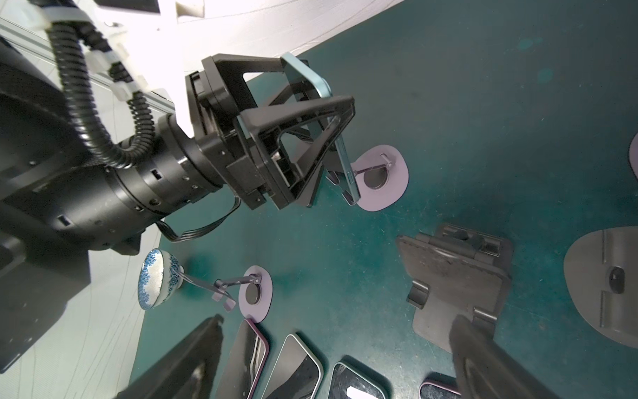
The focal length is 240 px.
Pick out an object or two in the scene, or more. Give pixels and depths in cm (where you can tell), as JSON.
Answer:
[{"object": "lilac phone stand", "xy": [388, 175], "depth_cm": 30.5}, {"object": "light-blue phone", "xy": [346, 156]}]

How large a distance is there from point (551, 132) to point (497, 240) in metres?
0.112

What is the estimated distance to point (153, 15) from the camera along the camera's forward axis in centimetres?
11.8

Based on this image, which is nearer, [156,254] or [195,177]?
[195,177]

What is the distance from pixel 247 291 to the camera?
0.421m

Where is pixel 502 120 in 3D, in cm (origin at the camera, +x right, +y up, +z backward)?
(19.7, 7.9, -23.8)

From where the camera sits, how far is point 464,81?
0.886 ft

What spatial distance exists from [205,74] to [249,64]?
0.132 feet

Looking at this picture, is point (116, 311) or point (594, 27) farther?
point (116, 311)

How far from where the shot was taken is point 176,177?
16.5 centimetres

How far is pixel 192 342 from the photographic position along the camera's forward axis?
3.14 inches

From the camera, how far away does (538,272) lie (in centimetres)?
19.9

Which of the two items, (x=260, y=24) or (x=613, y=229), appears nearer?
(x=613, y=229)

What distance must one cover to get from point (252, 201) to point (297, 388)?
279mm

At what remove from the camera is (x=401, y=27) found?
341 millimetres

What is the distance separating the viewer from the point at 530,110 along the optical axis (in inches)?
8.81

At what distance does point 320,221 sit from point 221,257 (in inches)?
10.10

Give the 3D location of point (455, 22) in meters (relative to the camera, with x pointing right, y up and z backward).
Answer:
(0.178, 0.217, -0.291)
